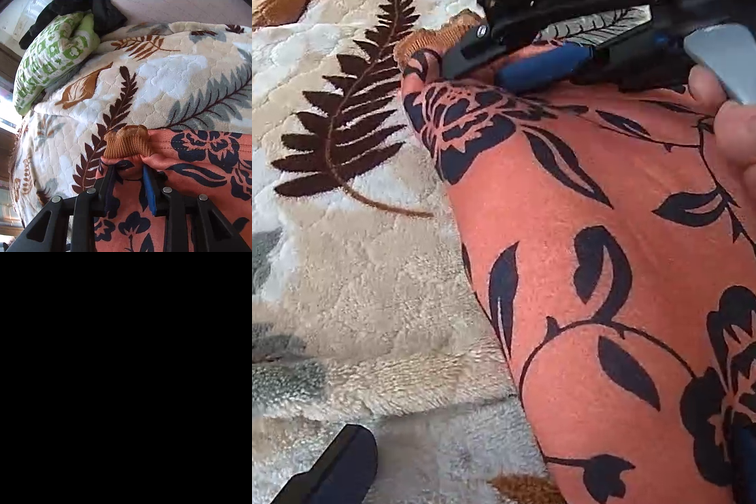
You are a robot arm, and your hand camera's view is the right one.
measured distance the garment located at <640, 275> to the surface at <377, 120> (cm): 15.4
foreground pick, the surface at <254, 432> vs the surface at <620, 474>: surface at <620, 474>
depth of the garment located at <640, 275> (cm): 10.2
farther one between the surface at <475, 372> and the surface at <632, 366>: surface at <475, 372>
